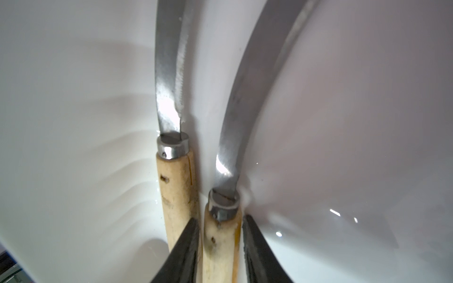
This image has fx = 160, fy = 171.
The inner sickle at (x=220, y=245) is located 1.2cm from the end effector's fingertips.
